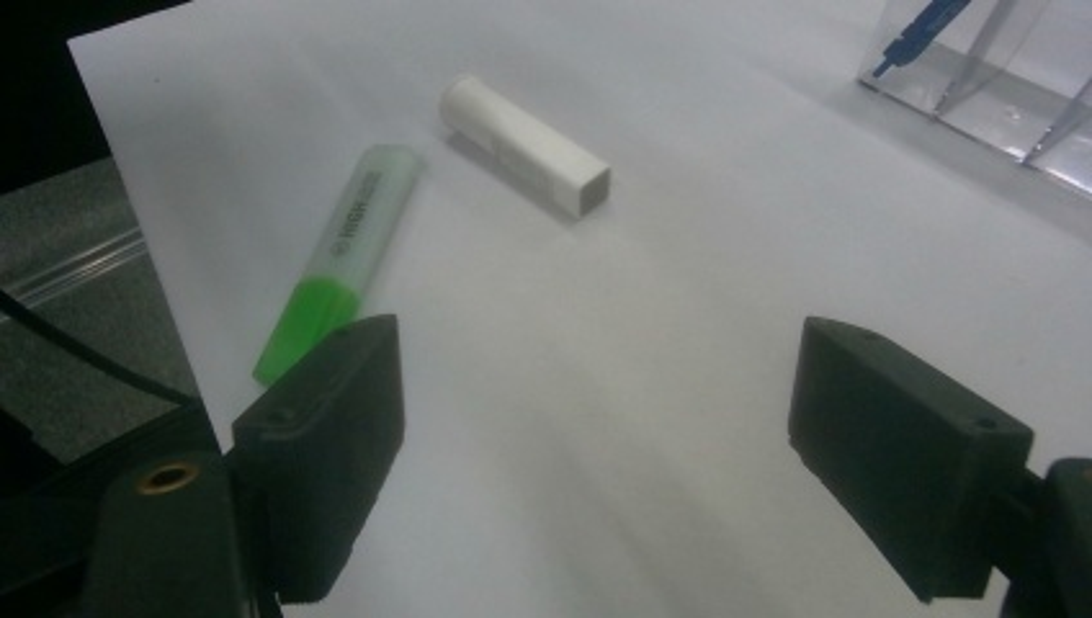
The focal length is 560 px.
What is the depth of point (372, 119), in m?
0.283
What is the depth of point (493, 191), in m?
0.248
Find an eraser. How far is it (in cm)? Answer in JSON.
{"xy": [531, 150], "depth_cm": 23.2}
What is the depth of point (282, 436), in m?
0.064
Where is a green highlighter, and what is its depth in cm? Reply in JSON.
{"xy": [323, 302], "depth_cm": 20.4}
